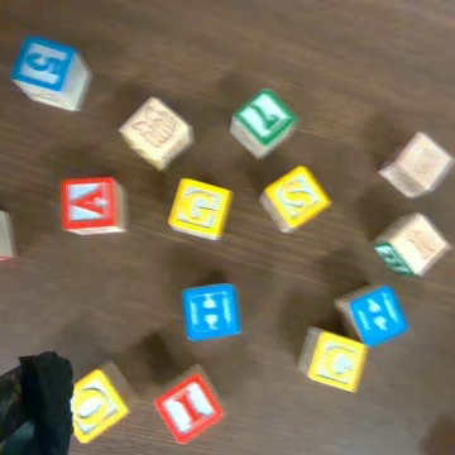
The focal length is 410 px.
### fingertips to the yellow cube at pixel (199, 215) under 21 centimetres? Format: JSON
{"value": true}

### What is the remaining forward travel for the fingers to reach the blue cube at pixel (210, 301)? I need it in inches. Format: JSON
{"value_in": 5.2}

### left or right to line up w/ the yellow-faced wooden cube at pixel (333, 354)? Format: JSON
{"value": "right"}

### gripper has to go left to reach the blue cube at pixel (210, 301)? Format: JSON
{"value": true}

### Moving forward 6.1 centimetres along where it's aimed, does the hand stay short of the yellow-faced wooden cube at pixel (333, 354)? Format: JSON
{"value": true}

